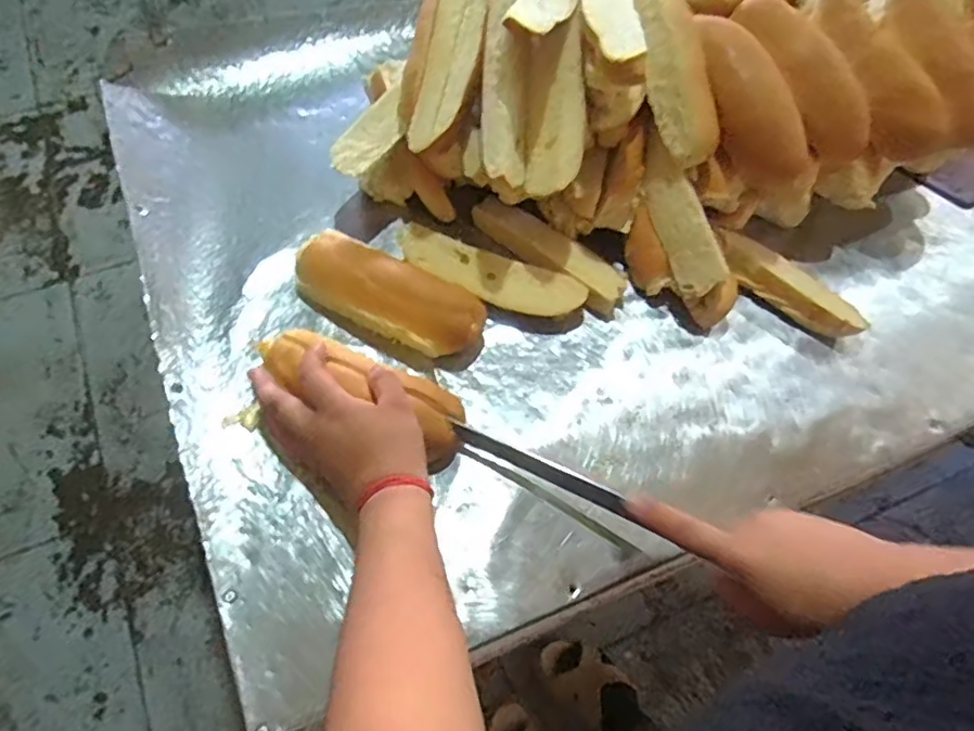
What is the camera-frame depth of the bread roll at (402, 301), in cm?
50.5
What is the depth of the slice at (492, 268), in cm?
52.5
